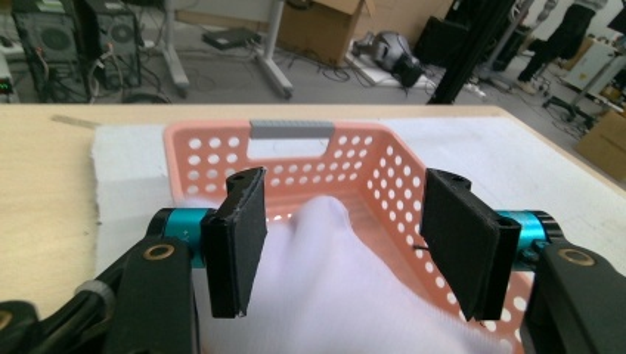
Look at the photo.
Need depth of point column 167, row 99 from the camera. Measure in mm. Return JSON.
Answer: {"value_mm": 1513}
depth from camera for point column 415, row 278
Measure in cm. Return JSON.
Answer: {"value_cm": 29.1}
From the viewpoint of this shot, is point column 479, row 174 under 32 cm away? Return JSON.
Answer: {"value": false}
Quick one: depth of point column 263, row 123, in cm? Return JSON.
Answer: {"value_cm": 26.6}
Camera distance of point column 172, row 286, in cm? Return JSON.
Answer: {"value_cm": 5.6}
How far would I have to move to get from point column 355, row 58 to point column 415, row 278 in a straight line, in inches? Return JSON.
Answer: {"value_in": 102.2}
